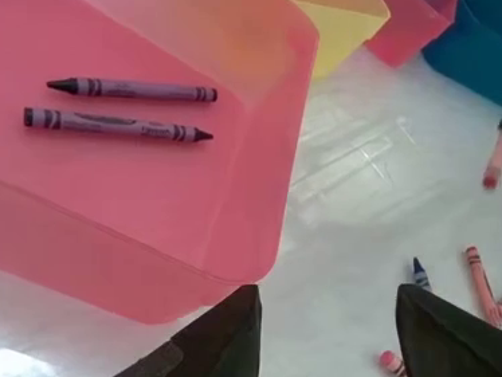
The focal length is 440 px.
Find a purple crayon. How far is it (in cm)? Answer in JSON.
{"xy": [40, 118], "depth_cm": 19.4}
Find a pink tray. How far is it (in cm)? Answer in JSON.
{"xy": [130, 220], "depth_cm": 20.2}
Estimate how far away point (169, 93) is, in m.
0.247
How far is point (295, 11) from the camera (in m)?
0.250
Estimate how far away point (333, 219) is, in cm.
28.6
